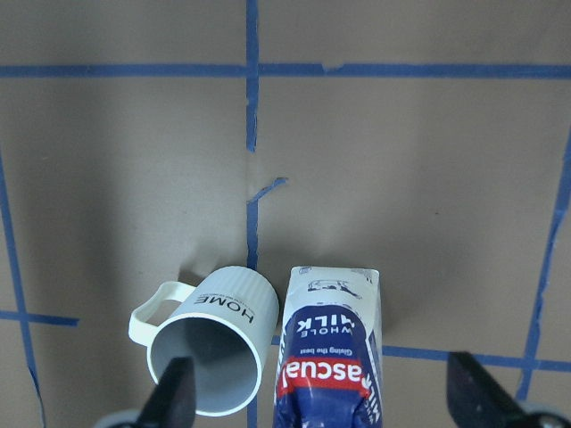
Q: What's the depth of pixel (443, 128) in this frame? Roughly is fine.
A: 31 cm
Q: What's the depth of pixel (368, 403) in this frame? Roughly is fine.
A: 23 cm
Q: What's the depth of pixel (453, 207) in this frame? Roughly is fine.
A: 33 cm
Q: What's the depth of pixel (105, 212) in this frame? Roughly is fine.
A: 37 cm
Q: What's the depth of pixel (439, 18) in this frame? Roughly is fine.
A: 30 cm
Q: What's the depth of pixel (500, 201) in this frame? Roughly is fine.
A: 32 cm
